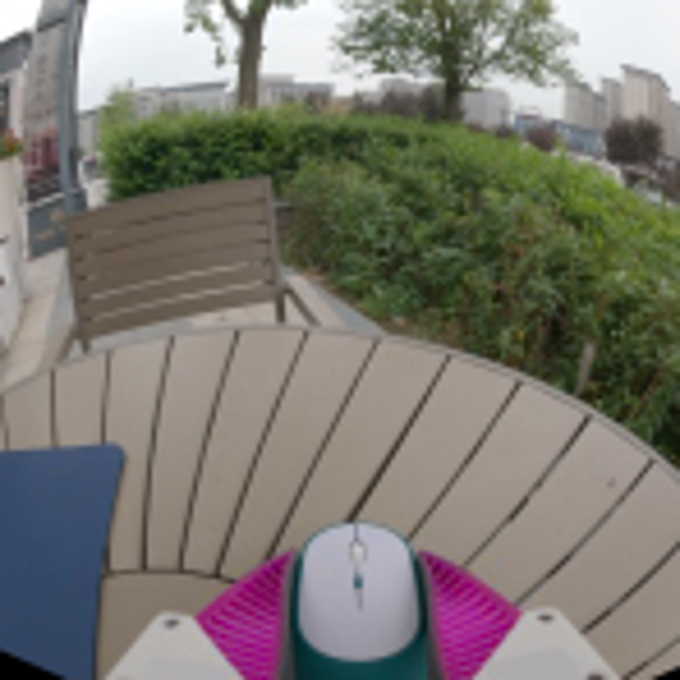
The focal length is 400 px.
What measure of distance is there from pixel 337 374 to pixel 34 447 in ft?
0.89

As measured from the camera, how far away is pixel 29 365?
5.491 feet

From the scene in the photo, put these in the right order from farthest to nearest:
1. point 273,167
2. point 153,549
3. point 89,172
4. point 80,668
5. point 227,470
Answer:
point 89,172 → point 273,167 → point 227,470 → point 153,549 → point 80,668

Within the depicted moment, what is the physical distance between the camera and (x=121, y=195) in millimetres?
2605

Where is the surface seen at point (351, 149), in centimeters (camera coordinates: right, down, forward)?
(8.2, -168.6, 324.7)

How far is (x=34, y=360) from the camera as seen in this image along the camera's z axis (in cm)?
170.8

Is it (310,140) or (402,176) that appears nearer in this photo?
(402,176)

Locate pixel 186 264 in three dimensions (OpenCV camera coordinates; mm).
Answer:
(-328, -171, 810)

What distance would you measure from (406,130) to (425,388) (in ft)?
11.23

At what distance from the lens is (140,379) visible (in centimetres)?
33.2

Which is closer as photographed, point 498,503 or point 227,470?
point 498,503

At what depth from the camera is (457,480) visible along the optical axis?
0.24m

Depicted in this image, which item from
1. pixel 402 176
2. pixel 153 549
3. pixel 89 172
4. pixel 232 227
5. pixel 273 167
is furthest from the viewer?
pixel 89 172

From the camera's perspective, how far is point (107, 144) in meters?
2.44

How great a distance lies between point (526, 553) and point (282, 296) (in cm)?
77.0

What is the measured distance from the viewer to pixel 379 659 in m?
0.09

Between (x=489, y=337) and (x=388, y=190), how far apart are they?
43.05 inches

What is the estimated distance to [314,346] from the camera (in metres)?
0.37

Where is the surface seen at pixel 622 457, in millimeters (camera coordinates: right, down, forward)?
(221, 83, 247)

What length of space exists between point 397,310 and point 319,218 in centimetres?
85.1

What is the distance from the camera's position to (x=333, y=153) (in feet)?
10.80

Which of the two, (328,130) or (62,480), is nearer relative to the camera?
(62,480)

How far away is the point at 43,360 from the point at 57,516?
1.822ft
